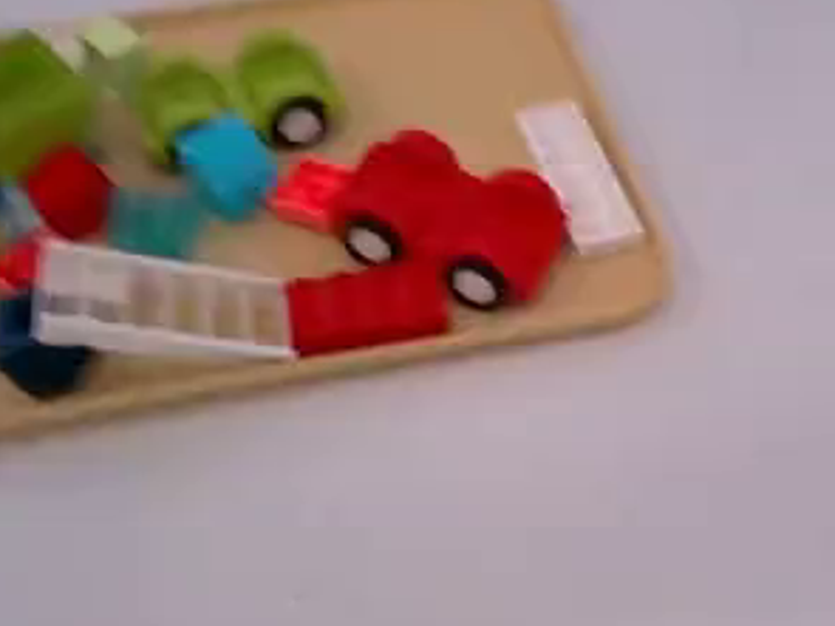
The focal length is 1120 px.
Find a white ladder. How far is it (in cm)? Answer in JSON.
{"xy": [114, 301], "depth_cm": 44.0}
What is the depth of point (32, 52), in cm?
51.8
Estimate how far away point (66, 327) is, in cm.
41.6
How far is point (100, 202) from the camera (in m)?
0.485
